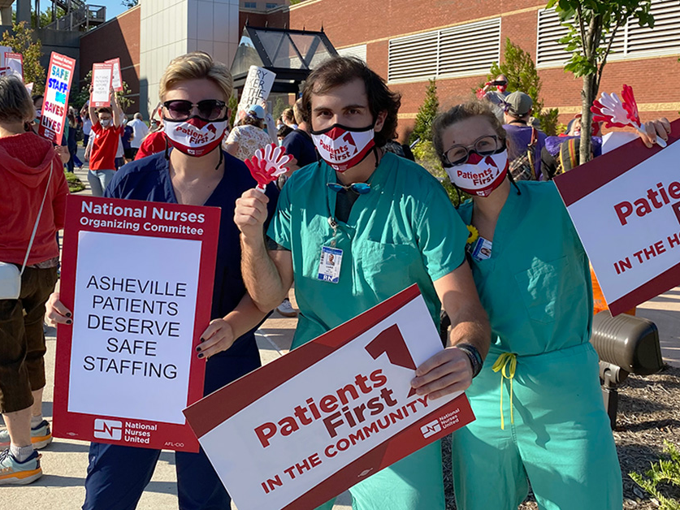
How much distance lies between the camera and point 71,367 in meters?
2.46

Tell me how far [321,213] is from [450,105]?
58 centimetres

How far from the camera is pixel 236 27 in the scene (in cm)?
3824

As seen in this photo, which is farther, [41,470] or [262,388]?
[41,470]

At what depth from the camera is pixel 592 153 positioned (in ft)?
15.9

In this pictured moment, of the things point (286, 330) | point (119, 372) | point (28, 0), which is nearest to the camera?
point (119, 372)

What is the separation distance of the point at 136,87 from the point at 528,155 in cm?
4291

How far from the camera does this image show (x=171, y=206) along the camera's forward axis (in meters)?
2.38

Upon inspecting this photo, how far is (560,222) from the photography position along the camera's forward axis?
7.82 ft

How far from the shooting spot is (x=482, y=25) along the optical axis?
24048 mm

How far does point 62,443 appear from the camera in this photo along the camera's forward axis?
443 cm

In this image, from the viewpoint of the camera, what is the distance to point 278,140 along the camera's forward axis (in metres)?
9.49

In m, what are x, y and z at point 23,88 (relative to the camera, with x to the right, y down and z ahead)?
(-1.62, -0.85, 3.86)

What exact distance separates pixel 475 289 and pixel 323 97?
743 mm

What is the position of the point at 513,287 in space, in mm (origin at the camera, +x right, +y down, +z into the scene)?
(528, 100, 2295)

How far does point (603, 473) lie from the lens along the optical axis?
7.33 feet

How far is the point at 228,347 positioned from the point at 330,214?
55 centimetres

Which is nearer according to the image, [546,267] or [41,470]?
[546,267]

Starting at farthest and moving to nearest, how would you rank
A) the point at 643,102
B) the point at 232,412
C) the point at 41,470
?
1. the point at 643,102
2. the point at 41,470
3. the point at 232,412

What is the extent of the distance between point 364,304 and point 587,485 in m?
0.85

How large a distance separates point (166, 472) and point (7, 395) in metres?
0.91

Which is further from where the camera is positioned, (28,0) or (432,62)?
(28,0)

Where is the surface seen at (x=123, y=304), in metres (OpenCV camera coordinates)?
(-0.70, 0.16, 2.44)
